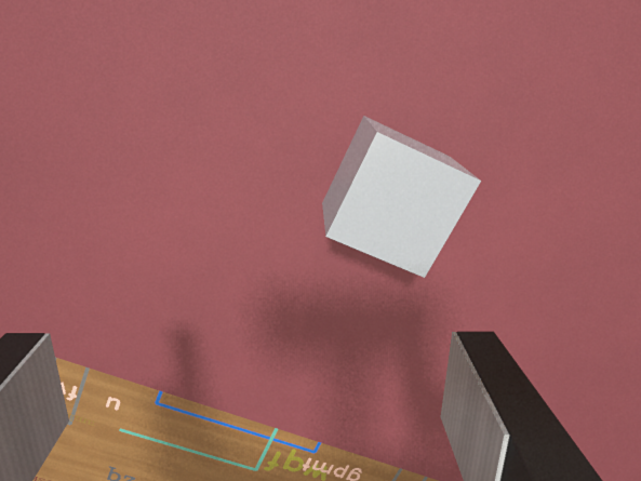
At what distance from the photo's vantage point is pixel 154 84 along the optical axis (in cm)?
17.3

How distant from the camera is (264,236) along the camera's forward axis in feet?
0.636

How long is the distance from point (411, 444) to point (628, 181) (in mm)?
147

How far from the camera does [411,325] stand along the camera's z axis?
0.691 feet

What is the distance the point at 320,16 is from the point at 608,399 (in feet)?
0.679

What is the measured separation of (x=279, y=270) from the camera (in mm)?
200

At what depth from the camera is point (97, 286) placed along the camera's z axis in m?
0.200

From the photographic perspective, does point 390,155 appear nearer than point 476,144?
Yes

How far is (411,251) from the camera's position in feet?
0.523

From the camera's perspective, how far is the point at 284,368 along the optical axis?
21.7 cm

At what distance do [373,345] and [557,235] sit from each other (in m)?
0.087

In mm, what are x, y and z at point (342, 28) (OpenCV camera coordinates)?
(7, -71, 168)

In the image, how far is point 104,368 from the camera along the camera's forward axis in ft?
0.702

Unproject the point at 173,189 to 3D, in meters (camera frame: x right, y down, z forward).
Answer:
(-0.055, -0.019, 0.186)

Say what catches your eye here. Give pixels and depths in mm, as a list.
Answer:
- block (396, 198): 153 mm

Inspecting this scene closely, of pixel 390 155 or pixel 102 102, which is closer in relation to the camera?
pixel 390 155

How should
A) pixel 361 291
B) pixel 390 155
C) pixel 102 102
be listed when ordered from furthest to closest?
pixel 361 291
pixel 102 102
pixel 390 155

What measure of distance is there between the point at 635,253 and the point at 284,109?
0.151 m
